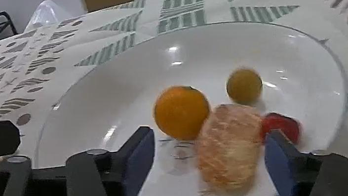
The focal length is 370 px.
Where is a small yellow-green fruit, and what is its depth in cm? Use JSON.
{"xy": [244, 86], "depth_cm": 25.7}
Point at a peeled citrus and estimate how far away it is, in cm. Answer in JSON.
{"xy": [230, 154], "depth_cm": 21.1}
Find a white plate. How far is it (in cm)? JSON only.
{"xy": [306, 62], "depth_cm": 25.5}
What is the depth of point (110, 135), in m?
0.272
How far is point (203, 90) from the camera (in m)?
0.297
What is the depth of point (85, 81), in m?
0.294
